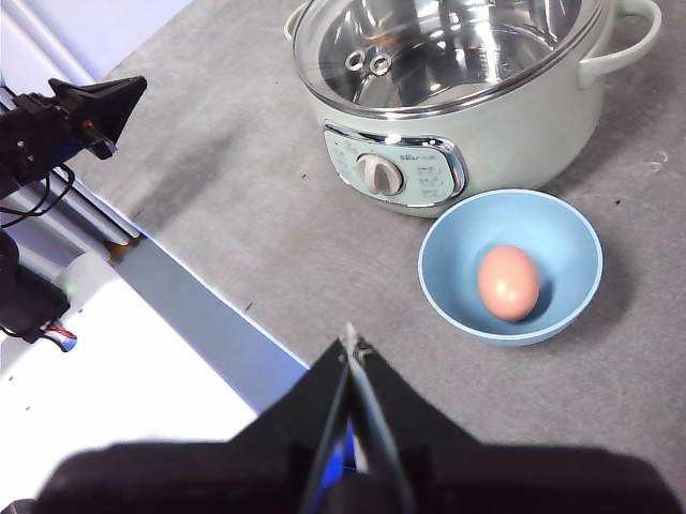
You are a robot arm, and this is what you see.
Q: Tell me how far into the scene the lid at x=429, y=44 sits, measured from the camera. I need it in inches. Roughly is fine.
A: About 19 in
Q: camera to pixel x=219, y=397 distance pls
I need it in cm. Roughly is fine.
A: About 41 cm
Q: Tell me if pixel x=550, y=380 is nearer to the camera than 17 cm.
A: Nope
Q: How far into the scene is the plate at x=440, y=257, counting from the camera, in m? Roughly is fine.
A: About 0.37 m
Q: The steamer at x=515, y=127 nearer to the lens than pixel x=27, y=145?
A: Yep
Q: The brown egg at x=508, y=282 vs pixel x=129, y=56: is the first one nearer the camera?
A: Yep
